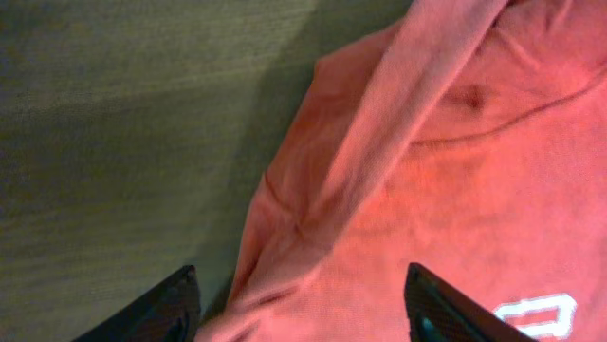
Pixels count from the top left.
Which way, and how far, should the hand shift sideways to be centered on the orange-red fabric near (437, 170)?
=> right: 6.7 centimeters
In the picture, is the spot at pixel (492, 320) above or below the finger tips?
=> below
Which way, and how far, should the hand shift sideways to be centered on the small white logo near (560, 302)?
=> right: 12.5 centimeters
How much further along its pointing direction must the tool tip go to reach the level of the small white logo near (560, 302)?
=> 3.4 centimeters
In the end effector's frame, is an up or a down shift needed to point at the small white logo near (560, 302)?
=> down
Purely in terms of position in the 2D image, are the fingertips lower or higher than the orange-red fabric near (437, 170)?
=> lower
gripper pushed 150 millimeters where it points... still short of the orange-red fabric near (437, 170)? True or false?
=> false
